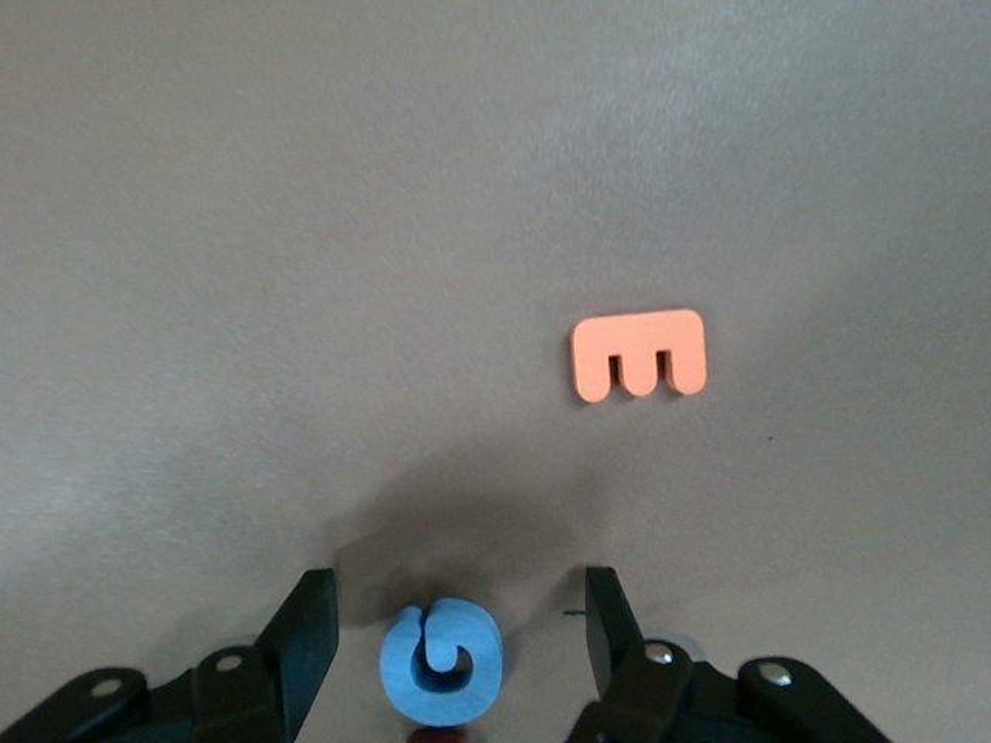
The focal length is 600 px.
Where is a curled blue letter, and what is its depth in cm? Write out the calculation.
Position in the image: (442, 664)
Edges: (380, 662), (502, 662)
Size in the image = 502 - 380 = 122 px
Actual size ≈ 3.1 cm
Depth = focal length · actual size / size in the image = 600 · 3.1 / 122 = 15.2 cm
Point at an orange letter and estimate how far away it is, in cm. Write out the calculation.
Position in the image: (638, 353)
Edges: (570, 361), (704, 350)
Size in the image = √((704 - 570)² + (361 - 350)²) = 134 px
Actual size ≈ 3.2 cm
Depth = focal length · actual size / size in the image = 600 · 3.2 / 134 = 14.3 cm
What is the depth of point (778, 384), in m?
0.152
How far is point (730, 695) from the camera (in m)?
0.105
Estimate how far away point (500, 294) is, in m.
0.150
